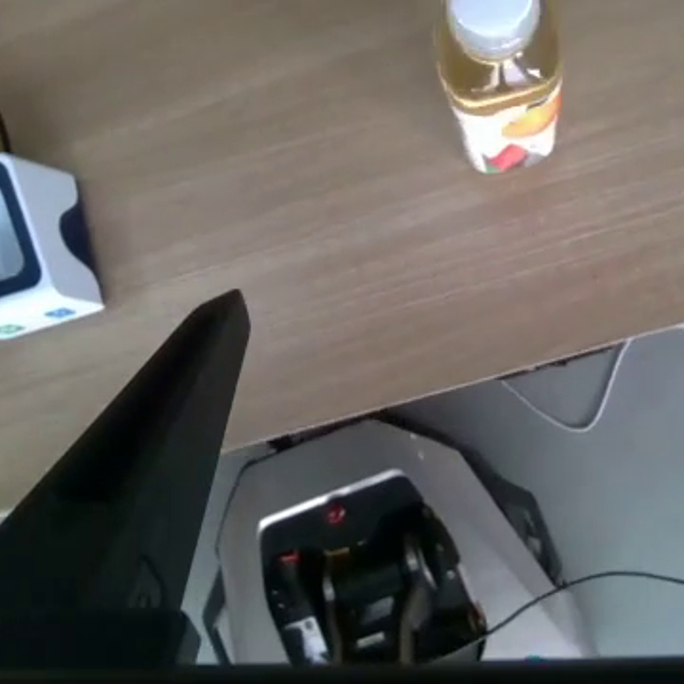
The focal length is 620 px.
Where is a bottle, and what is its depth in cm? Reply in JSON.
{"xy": [498, 40], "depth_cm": 27.3}
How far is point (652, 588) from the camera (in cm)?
114.2
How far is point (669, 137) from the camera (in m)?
0.433
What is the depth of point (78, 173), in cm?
48.5
